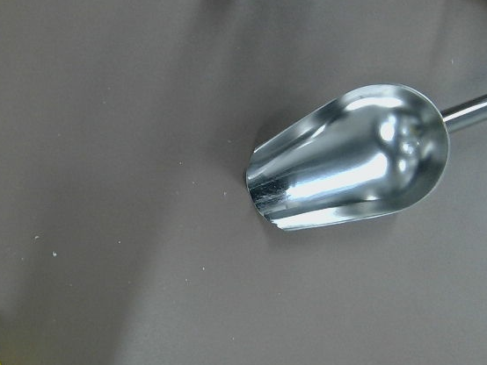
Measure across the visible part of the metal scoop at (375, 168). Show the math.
True size ≈ 10.2 cm
Edges: (359, 87), (385, 215)
Apparent size = sqrt((385 - 359)^2 + (215 - 87)^2) = 131 px
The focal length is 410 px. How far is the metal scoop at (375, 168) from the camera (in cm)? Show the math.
Distance from the camera = focal length * true size / apparent size = 410 * 10.2 / 131 = 31.9 cm
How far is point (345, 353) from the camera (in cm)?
33.1
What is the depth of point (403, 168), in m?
0.316
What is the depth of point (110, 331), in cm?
32.1
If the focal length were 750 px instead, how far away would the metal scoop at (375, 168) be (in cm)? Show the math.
Distance from the camera = focal length * true size / apparent size = 750 * 10.2 / 131 = 58.4 cm
